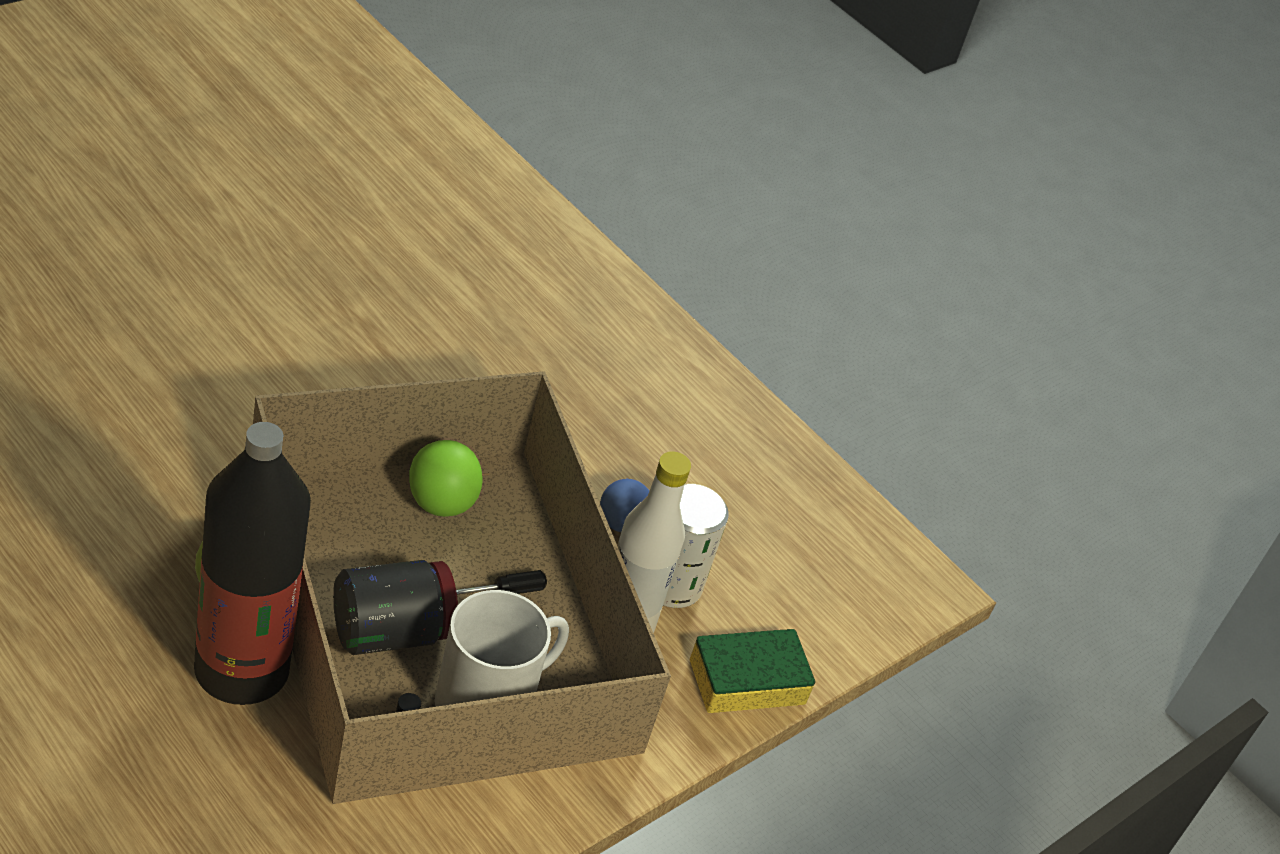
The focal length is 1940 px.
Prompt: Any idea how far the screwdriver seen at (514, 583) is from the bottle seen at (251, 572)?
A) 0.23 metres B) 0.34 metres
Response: B) 0.34 metres

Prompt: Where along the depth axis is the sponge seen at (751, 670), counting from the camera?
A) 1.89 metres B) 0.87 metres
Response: A) 1.89 metres

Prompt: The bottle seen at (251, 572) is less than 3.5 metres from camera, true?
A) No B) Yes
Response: B) Yes

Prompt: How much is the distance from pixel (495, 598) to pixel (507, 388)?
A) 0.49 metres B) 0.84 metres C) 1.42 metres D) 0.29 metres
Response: D) 0.29 metres

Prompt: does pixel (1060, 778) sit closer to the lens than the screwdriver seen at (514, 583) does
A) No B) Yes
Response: A) No

